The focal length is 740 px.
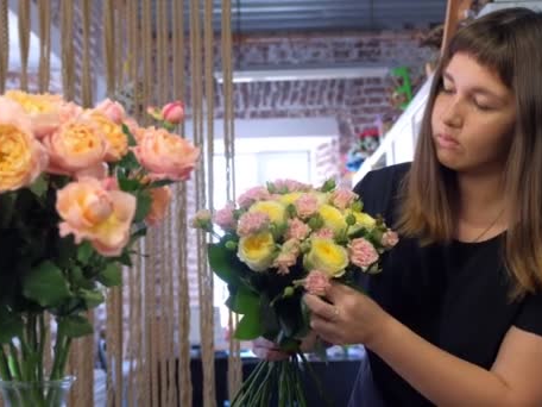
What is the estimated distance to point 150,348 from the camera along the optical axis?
1.59m

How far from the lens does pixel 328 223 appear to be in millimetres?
903

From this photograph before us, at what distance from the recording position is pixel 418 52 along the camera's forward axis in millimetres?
5951

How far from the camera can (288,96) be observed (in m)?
6.10

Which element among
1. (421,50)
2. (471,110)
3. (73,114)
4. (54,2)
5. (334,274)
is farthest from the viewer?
(421,50)

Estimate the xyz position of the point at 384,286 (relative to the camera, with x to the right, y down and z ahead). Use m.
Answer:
(0.20, 0.15, 1.31)

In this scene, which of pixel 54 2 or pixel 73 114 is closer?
pixel 73 114

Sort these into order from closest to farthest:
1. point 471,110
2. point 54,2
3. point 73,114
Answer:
point 73,114, point 471,110, point 54,2

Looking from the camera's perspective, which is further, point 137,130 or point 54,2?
point 54,2

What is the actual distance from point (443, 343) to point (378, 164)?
3526 millimetres

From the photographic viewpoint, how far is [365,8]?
5550 millimetres

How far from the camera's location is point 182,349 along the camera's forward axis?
62.1 inches

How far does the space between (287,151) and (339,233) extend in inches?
222

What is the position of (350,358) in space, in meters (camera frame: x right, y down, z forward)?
(0.43, 0.84, 4.02)

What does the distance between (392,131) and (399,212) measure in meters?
2.65

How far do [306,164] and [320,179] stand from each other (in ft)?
1.01

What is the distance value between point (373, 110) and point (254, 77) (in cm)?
172

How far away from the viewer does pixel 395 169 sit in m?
1.46

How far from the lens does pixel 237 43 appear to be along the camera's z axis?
233 inches

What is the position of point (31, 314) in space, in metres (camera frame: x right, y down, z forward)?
(-0.23, 0.11, 0.69)

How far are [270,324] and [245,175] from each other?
223 inches

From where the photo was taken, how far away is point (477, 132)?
1.21 metres

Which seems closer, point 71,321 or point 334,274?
point 71,321
